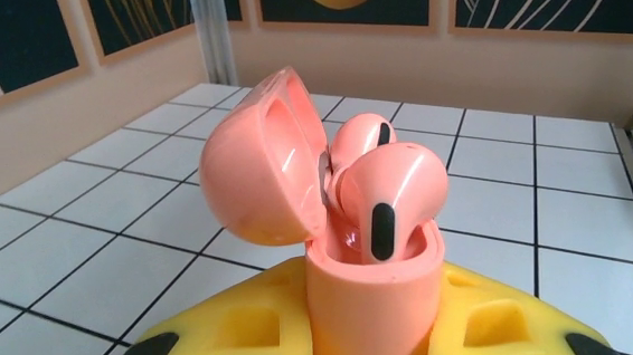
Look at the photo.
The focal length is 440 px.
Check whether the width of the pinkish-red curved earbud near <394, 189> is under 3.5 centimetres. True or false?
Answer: True.
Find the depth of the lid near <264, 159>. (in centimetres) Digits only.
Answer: 5.9
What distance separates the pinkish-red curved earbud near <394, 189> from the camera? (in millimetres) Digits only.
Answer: 65
